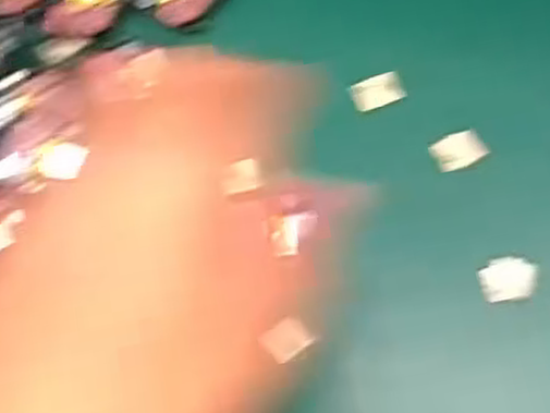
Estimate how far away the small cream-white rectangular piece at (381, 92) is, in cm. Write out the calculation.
Edge pixels: (351, 101), (401, 82)
True size ≈ 2.6 cm
Size in pixels = sqrt((401 - 351)^2 + (101 - 82)^2) = 53 px
Focal length ≈ 840 px
Distance = focal length * true size / size in pixels = 840 * 2.6 / 53 = 41.2 cm
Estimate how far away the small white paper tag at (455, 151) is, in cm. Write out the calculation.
Edge pixels: (435, 164), (482, 139)
True size ≈ 2.5 cm
Size in pixels = sqrt((482 - 435)^2 + (164 - 139)^2) = 53 px
Distance = focal length * true size / size in pixels = 840 * 2.5 / 53 = 39.6 cm
